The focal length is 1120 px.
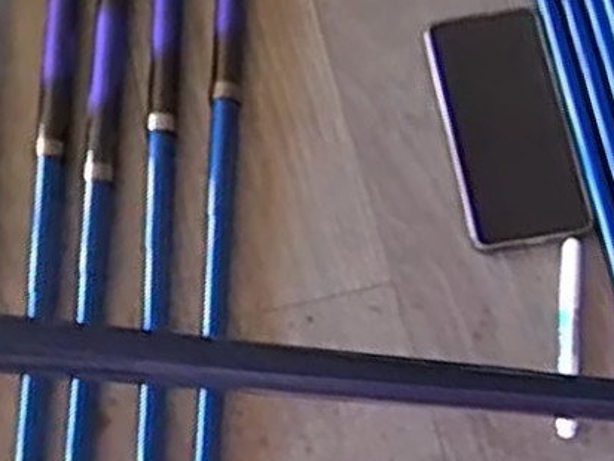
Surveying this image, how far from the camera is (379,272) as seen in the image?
0.673 m

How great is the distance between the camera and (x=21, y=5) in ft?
2.438

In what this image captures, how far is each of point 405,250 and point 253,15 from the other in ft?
0.625

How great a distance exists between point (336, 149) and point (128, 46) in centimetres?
14.8

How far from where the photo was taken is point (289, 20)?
0.744 m

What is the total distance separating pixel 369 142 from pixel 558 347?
17.5 cm

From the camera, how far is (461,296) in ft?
2.181

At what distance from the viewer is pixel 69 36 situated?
73.2 centimetres

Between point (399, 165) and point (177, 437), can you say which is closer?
point (177, 437)

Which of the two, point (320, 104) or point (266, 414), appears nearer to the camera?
point (266, 414)

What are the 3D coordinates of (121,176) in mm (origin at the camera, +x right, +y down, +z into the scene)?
(-112, -32, 691)

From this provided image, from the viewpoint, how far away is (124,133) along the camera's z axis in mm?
701

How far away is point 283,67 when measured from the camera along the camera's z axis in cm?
72.7

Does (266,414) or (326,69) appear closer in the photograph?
(266,414)

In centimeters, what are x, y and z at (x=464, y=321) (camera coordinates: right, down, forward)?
(9.4, 5.4, 65.9)

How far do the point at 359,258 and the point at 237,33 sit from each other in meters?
0.169

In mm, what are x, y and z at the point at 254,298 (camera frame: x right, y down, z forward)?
(-31, 41, 670)

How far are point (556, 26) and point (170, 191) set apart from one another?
0.268 meters

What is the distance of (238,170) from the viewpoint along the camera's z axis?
0.701m

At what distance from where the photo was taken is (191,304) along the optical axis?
0.665 m

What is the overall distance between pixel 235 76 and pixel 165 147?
6.5 cm
